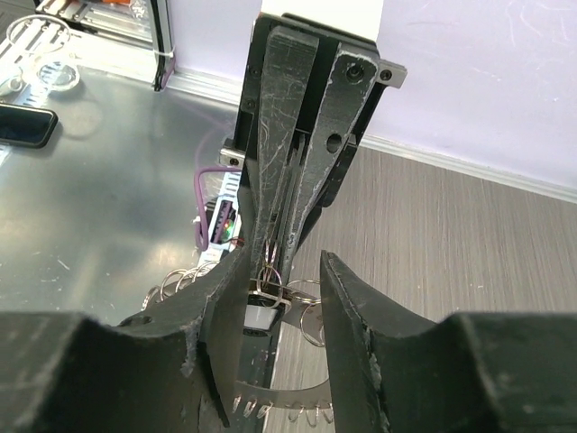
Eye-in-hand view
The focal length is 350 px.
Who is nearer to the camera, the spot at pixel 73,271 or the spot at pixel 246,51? the spot at pixel 73,271
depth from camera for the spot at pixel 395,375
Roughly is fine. 5cm
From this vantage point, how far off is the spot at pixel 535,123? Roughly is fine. 69cm
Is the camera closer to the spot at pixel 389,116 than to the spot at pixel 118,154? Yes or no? no
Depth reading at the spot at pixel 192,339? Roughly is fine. 6cm
